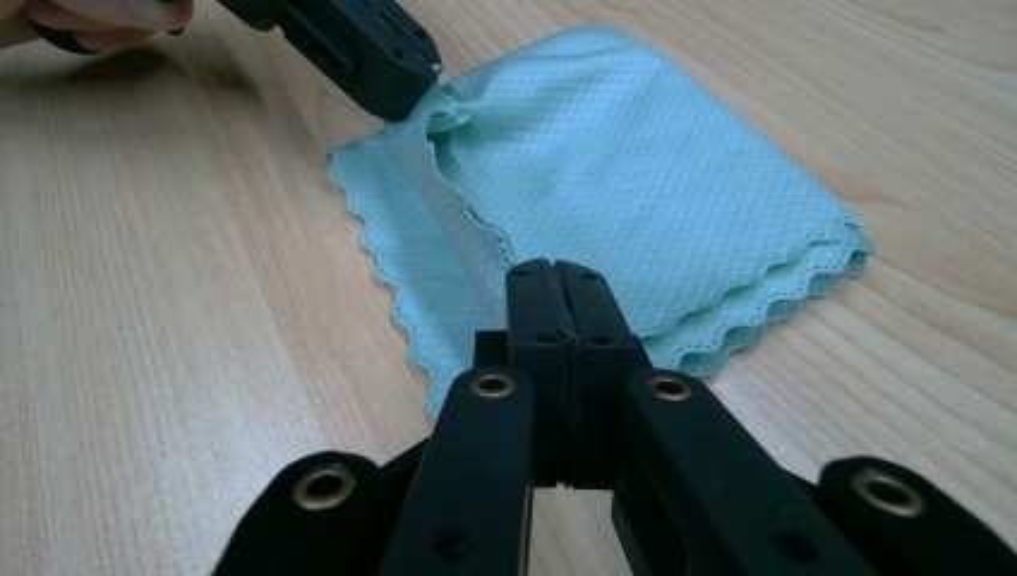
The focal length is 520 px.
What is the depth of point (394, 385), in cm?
13.0
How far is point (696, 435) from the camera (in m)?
0.061
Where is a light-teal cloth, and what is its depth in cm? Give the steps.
Pixel: (569, 157)
Endpoints: (397, 305), (770, 145)
Apparent span = √((770 - 397)² + (305 - 145)²) = 406 px
Physical span ≈ 11.9 cm
Distance = focal length × physical span / apparent span = 520 × 11.9 / 406 = 15.2 cm
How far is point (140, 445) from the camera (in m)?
0.124
